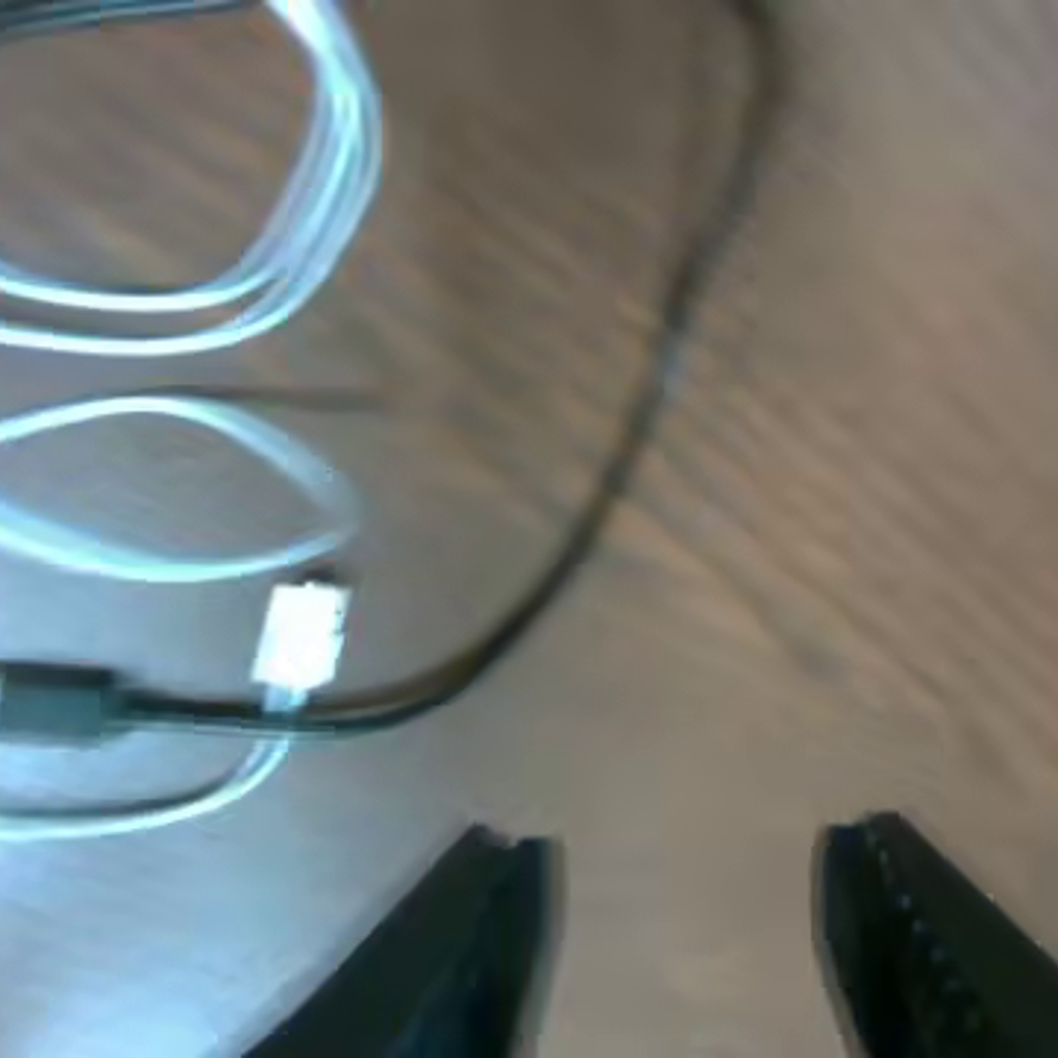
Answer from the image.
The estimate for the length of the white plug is 28 millimeters.
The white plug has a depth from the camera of 244 millimeters.
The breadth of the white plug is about 19 millimeters.
